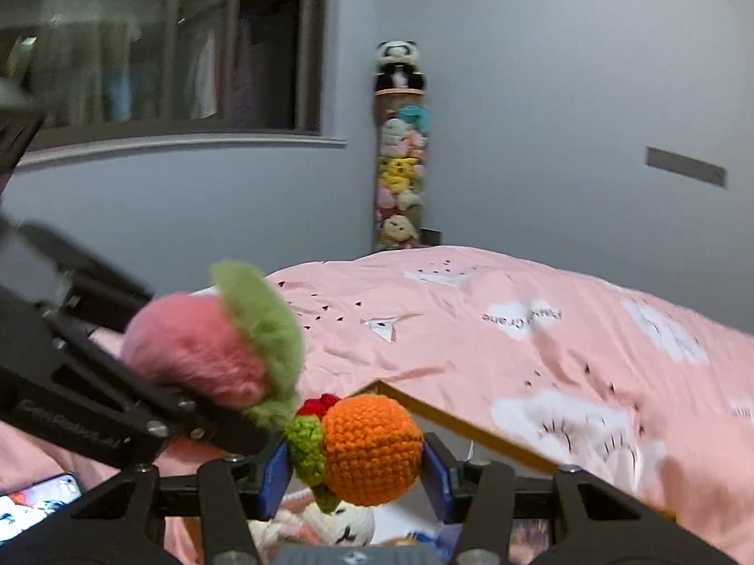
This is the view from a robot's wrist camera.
(1) If the crocheted orange ball were moved to exactly where the phone is, would it look bigger in the photo?
Solution: no
(2) If the camera pans right, will the phone drift toward the middle of the frame?
Solution: no
(3) Which side edge of the image does the crocheted orange ball fail to be nearer to than the phone, right or left?
Solution: left
(4) To make 'the phone is ___ the camera than the crocheted orange ball' false, which would you put in the blank, farther from or closer to?
Solution: closer to
